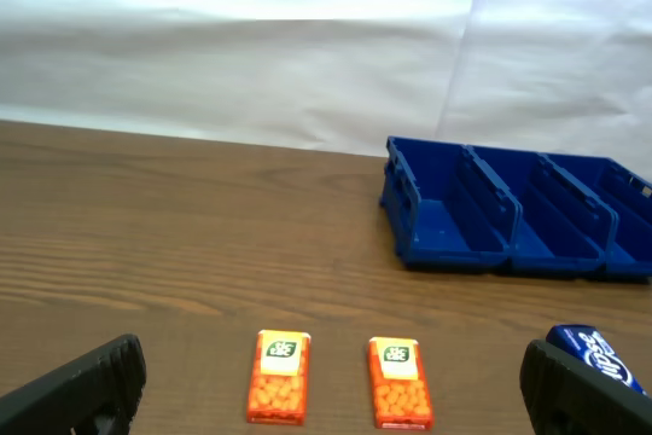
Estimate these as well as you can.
shift to point the jaws at the orange candy box near column 399, row 384: Right: 4.3 centimeters and down: 14.7 centimeters.
the blue tray near column 493, row 207 observed depth: 39.1 centimeters.
the blue mint pack near column 576, row 338 L/R of the jaws: Right.
the orange candy box near column 399, row 384 ahead of fingertips along the gripper's axis: 12.0 centimeters.
lateral move to align with the blue tray near column 493, row 207: Right: 15.0 centimeters.
